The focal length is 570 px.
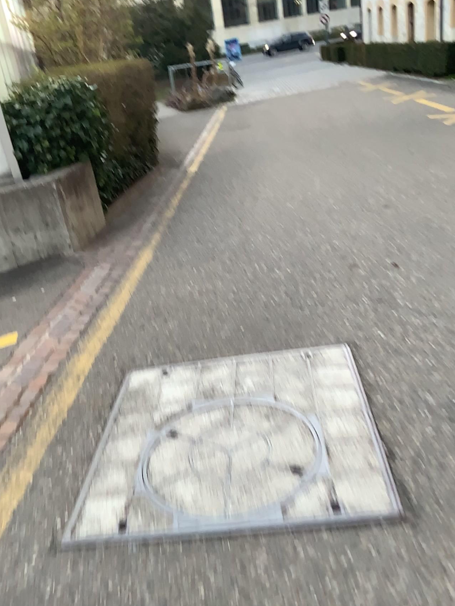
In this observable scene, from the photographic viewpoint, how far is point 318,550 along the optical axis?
5.49 ft

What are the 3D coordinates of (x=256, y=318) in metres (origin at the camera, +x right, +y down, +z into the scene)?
(0.17, 0.09, 3.20)

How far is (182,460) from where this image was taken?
213 centimetres

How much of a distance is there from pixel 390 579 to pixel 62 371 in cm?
197

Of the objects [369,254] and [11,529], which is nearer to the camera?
[11,529]

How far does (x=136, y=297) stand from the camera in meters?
3.84

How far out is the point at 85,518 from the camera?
194 centimetres

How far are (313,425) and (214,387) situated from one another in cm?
53

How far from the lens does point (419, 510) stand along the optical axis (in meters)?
1.76

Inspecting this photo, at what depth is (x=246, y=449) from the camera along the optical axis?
2.13 meters

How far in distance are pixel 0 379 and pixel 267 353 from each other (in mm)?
1392

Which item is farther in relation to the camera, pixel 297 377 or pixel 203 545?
pixel 297 377

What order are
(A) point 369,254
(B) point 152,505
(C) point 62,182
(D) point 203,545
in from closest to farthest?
(D) point 203,545
(B) point 152,505
(A) point 369,254
(C) point 62,182

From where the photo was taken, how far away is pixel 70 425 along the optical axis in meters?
2.48

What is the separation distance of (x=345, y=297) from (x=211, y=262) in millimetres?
1256

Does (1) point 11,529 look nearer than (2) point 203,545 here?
No

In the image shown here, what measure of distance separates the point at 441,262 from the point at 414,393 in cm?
147

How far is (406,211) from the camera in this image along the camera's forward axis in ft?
14.9

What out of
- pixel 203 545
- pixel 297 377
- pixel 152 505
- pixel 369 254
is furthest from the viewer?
pixel 369 254

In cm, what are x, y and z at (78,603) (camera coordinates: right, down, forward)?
(-43, 86, 164)

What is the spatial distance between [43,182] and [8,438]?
9.31ft

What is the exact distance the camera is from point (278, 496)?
6.16 feet

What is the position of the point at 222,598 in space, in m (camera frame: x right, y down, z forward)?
(-0.01, 0.82, 1.59)
